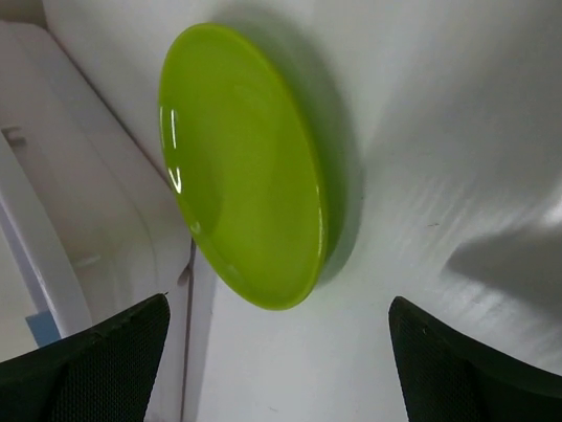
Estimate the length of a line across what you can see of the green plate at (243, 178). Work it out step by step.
Real span ≈ 14.3 cm
Edge pixels: (189, 29), (297, 303)
Span in the image = √((297 - 189)² + (303 - 29)²) = 295 px
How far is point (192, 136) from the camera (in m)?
0.248
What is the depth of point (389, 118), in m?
0.146
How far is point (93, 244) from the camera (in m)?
0.254
